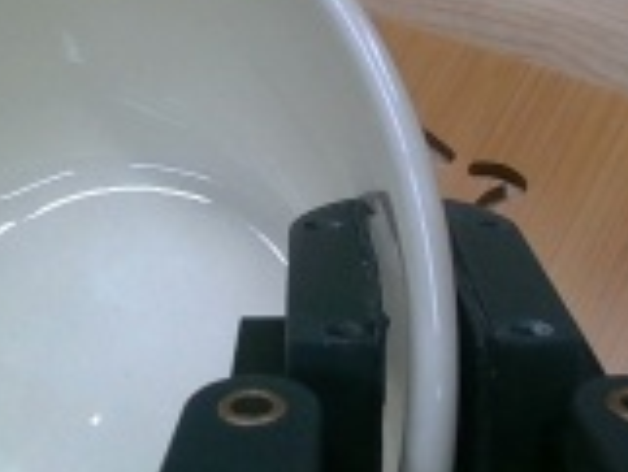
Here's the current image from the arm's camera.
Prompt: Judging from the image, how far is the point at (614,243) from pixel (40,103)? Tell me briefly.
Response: Just about 0.112 metres.

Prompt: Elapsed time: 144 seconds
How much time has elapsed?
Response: The elapsed time is 144 seconds.

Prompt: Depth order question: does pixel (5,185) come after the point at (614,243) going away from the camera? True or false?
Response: True.

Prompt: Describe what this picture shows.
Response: A dark gripper has its two jaws on either side of the rim of a white, glossy container, with a wood-grain surface and a few small dark curved pieces beyond it.

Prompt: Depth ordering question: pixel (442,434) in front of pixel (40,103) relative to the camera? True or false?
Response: True.

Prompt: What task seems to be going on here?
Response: Gripping a container by its edge

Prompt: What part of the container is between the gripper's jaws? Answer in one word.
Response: Rim

